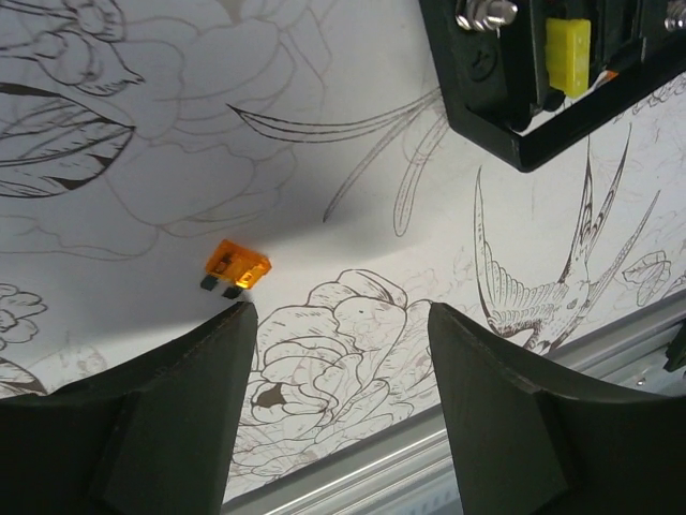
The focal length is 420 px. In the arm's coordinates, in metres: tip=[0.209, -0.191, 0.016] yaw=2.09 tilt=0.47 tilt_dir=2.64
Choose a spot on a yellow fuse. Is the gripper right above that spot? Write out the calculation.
Yellow fuse: pixel (568, 43)
Spot straight below the gripper: (313, 287)
Gap right in the image ~ 0.058 m
Gap up in the image ~ 0.085 m
Image right, in the arm's axes = (cos(yaw), sin(yaw)) = (cos(2.09), sin(2.09)) = (-0.496, 0.868)
Image up, in the arm's axes = (-sin(yaw), cos(yaw)) = (-0.868, -0.496)
Move = gap right * image right + gap up * image up = 0.058 * (-0.496, 0.868) + 0.085 * (-0.868, -0.496) = (-0.103, 0.008) m
Goal = tip + move = (0.209, -0.191) + (-0.103, 0.008) = (0.106, -0.183) m
Distance to move = sqrt((-0.103)**2 + 0.008**2) = 0.103 m
Lined up (within 0.02 m)? 0.103 >= 0.02, so no
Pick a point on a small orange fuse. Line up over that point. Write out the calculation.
Small orange fuse: pixel (234, 265)
Spot straight below the gripper: (313, 287)
Gap right in the image ~ -0.028 m
Gap up in the image ~ 0.020 m
Image right, in the arm's axes = (cos(yaw), sin(yaw)) = (cos(2.09), sin(2.09)) = (-0.496, 0.868)
Image up, in the arm's axes = (-sin(yaw), cos(yaw)) = (-0.868, -0.496)
Move = gap right * image right + gap up * image up = -0.028 * (-0.496, 0.868) + 0.020 * (-0.868, -0.496) = (-0.003, -0.034) m
Goal = tip + move = (0.209, -0.191) + (-0.003, -0.034) = (0.206, -0.225) m
Distance to move = sqrt((-0.003)**2 + (-0.034)**2) = 0.034 m
Lined up to begin with (within 0.02 m)? 0.034 >= 0.02, so no
